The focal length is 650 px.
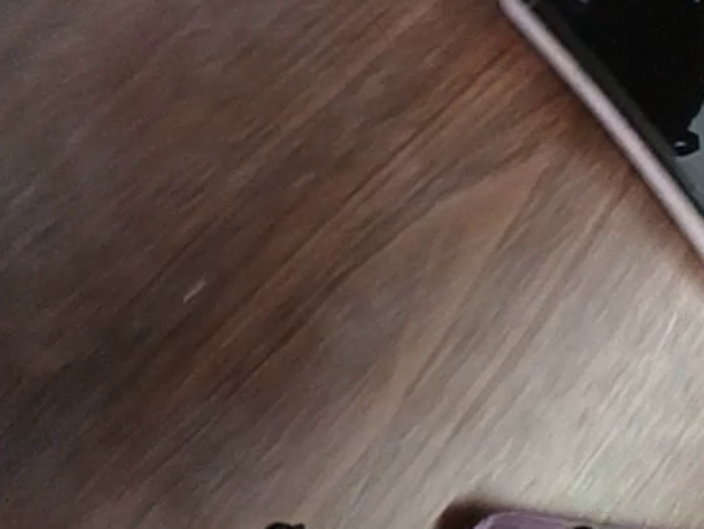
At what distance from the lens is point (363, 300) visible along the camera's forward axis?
176 millimetres

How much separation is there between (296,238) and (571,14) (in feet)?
0.334

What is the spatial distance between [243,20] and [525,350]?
0.125 m

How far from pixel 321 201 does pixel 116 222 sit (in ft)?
0.190

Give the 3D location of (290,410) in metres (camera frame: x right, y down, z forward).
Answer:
(-0.017, 0.039, 0.174)

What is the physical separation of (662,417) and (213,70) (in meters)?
0.169

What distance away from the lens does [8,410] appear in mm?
169

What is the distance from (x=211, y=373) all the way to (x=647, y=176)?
0.138 m

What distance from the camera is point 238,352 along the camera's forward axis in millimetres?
174

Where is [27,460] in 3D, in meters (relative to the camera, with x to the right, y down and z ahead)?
(-0.095, 0.057, 0.169)

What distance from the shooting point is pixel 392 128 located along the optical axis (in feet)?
0.587

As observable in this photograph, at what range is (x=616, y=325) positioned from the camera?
179 mm

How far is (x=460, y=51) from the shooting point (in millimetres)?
181

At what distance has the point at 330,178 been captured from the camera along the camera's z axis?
6.97 inches

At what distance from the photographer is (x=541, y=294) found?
17.9 centimetres

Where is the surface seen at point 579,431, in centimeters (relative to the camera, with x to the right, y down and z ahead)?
(6.5, 4.9, 17.7)

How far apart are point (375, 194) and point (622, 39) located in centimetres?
8.6

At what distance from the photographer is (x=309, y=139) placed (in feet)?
0.582
